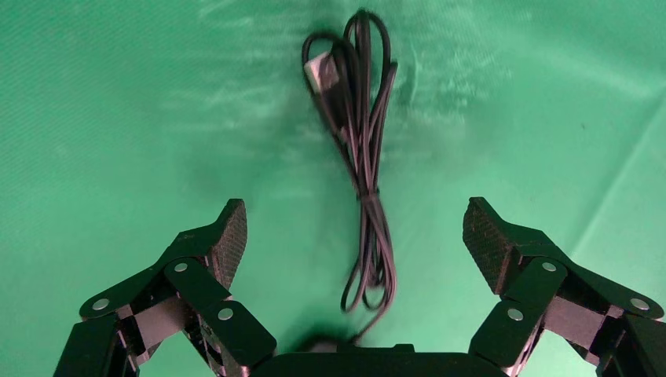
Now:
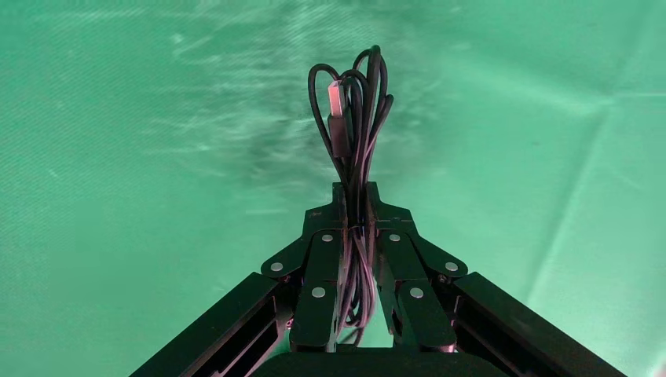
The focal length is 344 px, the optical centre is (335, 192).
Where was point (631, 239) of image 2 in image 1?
[664, 228]
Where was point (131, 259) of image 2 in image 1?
[150, 244]
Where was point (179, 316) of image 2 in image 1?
hidden
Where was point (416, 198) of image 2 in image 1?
[455, 183]
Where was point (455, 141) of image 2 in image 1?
[502, 123]
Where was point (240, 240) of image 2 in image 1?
[268, 225]
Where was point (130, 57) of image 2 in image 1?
[148, 16]
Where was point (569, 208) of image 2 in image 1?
[608, 196]
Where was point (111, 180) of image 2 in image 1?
[127, 159]
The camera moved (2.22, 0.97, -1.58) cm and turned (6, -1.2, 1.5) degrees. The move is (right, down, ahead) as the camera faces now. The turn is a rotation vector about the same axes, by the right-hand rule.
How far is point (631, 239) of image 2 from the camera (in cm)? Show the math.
Same point in image 1: (664, 228)
Lens distortion: small
Corrected for the turn = (664, 228) rotated by (-6, 1.2, -1.5) degrees = (685, 257)
Shift in x = 685 - 631 = 54 px
Pixels from centre = 685 - 335 = 350 px
Depth = (focal length * move right - pixels from centre * move ahead) / shift = (344 * 2.22 - 350 * (-1.58)) / 54 = (763.68 - (-553)) / 54 = 1316.68 / 54 = 24.4 cm
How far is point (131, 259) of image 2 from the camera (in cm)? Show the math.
Same point in image 1: (150, 244)
Lens distortion: small
Corrected for the turn = (150, 244) rotated by (-6, 1.2, -1.5) degrees = (157, 286)
Shift in y = 286 - 259 = 27 px
Pixels from centre = 286 - 192 = 94 px
Depth = (focal length * move down - pixels from centre * move ahead) / shift = (344 * 0.97 - 94 * (-1.58)) / 27 = (333.68 - (-148.52)) / 27 = 482.2 / 27 = 17.9 cm
